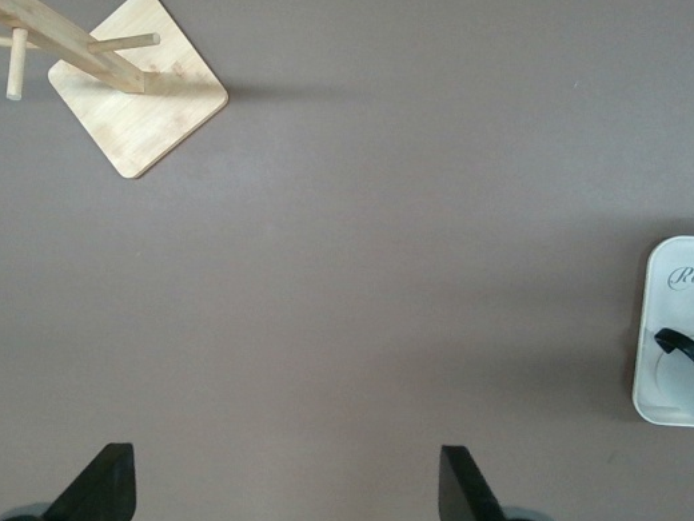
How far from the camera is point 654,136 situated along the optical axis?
60.0 centimetres

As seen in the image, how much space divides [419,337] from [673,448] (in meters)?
0.331

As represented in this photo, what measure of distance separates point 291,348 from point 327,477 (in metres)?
0.172

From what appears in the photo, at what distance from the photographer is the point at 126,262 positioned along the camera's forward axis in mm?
623

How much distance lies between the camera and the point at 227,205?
615 millimetres

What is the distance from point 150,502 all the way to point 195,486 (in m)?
0.067

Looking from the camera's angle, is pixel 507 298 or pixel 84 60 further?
pixel 507 298

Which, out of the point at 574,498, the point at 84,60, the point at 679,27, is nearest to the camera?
the point at 84,60

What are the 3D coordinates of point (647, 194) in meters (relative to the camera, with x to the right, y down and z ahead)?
(0.341, -0.074, 0.605)

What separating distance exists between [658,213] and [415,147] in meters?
0.286

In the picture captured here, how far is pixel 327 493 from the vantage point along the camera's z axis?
0.642 metres

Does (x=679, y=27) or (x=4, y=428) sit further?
(x=4, y=428)

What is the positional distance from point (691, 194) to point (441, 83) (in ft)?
1.016

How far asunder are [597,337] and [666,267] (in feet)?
0.358

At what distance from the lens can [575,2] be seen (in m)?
0.589

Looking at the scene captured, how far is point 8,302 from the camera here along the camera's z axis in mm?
630

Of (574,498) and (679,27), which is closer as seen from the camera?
(679,27)

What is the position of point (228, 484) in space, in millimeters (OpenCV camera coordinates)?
(-152, 287, 644)

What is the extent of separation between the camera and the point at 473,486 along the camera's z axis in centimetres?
12.3

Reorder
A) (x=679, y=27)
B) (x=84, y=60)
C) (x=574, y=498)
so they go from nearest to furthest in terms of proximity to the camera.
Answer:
(x=84, y=60), (x=679, y=27), (x=574, y=498)

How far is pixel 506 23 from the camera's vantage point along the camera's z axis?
1.943 feet

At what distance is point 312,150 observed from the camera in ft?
1.996

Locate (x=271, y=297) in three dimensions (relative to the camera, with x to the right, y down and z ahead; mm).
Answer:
(-92, 45, 623)
